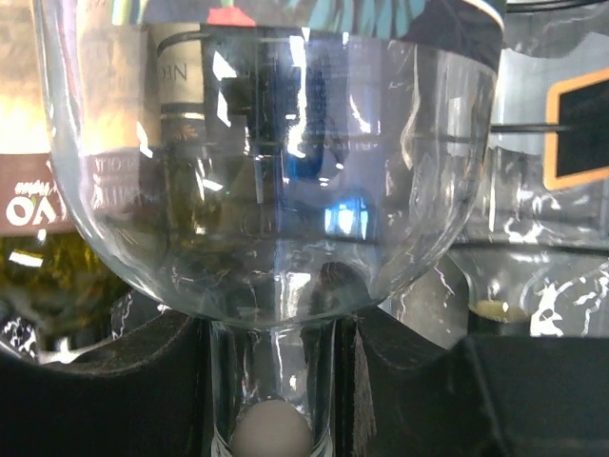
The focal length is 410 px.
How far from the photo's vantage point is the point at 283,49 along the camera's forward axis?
2.55 inches

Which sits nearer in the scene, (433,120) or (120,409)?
(120,409)

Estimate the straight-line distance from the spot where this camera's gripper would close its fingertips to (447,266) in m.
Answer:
0.150

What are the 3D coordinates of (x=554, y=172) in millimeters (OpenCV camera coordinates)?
(100, -22, 165)

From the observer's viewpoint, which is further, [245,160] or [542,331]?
[542,331]

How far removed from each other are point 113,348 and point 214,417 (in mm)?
41

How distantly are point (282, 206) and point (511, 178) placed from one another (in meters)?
0.211

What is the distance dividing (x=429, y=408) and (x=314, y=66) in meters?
0.052

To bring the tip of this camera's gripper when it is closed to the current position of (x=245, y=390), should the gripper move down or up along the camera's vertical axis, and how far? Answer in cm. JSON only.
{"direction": "down", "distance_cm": 2.2}

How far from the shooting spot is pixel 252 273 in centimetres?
7.9

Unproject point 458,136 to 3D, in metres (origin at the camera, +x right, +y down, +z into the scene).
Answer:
(0.031, -0.018, 0.083)

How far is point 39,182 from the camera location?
0.435 ft

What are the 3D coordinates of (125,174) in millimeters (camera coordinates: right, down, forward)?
(-33, -10, 77)

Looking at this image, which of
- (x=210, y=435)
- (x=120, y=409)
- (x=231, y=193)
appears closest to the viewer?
(x=120, y=409)

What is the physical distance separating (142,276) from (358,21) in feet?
0.204

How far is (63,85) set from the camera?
0.077m

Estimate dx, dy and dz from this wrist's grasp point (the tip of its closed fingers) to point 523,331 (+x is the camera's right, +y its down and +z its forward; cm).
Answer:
(11.4, 3.1, 4.8)

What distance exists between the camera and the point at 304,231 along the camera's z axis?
0.077m

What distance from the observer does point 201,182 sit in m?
0.074

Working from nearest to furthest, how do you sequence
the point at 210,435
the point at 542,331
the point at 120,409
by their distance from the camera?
1. the point at 120,409
2. the point at 210,435
3. the point at 542,331

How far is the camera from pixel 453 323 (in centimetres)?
26.6

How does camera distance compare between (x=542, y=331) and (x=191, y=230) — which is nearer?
(x=191, y=230)

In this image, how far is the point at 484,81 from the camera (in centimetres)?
8.5

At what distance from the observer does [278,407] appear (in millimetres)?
104

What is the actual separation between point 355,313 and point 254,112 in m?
0.051

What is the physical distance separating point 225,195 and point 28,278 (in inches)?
4.50

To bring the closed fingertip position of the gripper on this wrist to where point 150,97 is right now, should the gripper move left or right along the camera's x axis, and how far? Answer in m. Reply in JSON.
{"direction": "left", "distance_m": 0.017}
